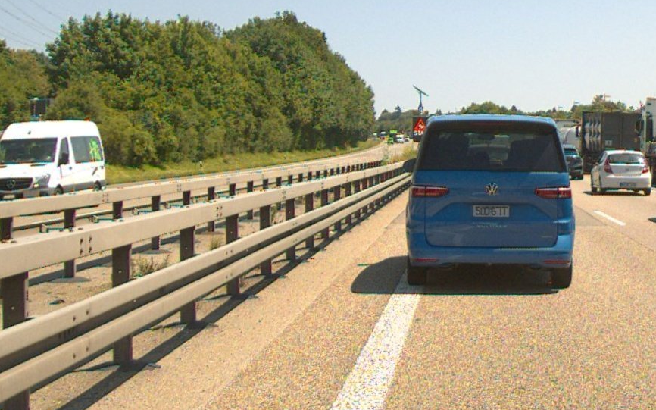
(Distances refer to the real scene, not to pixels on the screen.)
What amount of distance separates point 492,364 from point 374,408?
1.68m

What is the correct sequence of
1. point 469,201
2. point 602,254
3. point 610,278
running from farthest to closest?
point 602,254
point 610,278
point 469,201

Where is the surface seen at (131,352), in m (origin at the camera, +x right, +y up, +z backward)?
(-1.34, -0.97, -8.80)

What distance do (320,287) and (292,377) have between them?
211 inches

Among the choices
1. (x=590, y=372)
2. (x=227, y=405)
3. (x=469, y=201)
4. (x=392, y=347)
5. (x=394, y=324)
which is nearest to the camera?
(x=227, y=405)

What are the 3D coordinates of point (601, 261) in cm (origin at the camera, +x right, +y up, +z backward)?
(378, -76, -1671)

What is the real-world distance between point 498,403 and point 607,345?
229 centimetres

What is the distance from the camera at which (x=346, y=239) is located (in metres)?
20.8

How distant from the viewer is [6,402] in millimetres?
5693

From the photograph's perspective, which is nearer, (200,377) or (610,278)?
(200,377)

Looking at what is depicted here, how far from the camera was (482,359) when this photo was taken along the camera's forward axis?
901 cm

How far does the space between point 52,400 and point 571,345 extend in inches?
156

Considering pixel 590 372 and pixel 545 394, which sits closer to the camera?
pixel 545 394

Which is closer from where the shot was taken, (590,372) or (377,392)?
(377,392)

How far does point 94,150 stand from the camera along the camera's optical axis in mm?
39487

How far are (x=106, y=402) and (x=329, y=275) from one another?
7388mm

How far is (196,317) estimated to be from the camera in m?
10.8

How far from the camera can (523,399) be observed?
753 centimetres

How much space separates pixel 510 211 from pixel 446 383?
16.2 feet

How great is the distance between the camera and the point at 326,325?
10.8 m

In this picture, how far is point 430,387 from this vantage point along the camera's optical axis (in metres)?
7.96

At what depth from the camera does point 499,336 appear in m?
10.1

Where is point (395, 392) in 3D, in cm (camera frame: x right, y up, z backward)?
(43, -113, -784)
